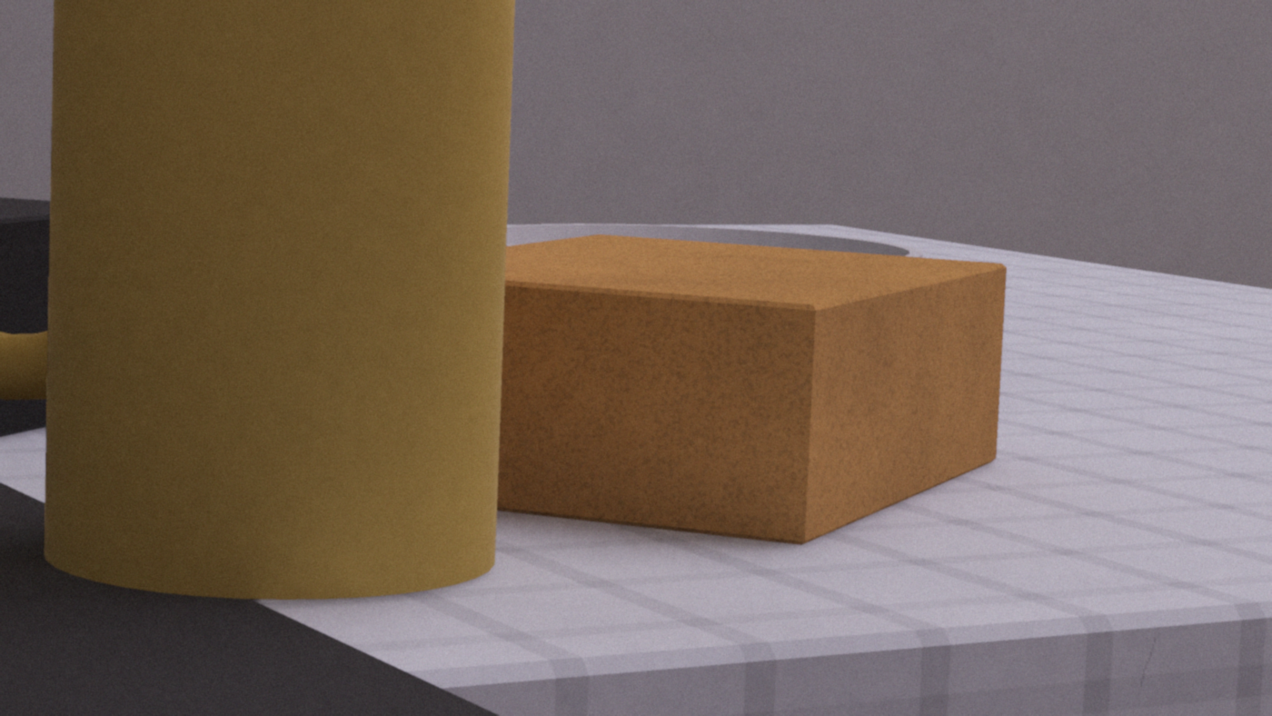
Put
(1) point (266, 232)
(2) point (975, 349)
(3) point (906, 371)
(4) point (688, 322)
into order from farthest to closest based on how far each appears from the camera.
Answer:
1. (2) point (975, 349)
2. (3) point (906, 371)
3. (4) point (688, 322)
4. (1) point (266, 232)

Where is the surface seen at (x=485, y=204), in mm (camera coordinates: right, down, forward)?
(-22, -22, 426)

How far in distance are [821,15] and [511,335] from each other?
10.555 ft

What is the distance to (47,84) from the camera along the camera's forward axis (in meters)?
3.677

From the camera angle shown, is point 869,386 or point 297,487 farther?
point 869,386

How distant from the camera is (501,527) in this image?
479mm

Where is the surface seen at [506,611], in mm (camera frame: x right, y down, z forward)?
(-18, 35, 412)

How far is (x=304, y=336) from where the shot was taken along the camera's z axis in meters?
0.409

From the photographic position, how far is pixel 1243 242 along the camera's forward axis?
12.145 ft

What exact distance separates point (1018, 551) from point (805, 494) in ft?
0.118

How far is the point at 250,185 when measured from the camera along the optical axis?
405mm

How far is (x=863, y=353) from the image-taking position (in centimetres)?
49.2

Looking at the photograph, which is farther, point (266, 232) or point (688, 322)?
point (688, 322)

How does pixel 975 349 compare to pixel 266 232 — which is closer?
pixel 266 232

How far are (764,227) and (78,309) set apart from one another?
0.789m

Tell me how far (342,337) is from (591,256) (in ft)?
0.455

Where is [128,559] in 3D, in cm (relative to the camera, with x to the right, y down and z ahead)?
(-7.1, 2.8, 41.6)

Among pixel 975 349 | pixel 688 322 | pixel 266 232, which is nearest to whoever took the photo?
pixel 266 232

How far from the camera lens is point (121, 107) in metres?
0.410

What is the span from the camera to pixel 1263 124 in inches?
145.09

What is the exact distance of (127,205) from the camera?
1.348ft

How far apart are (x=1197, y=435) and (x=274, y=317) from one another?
0.900 feet

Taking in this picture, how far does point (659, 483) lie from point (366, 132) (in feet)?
0.323
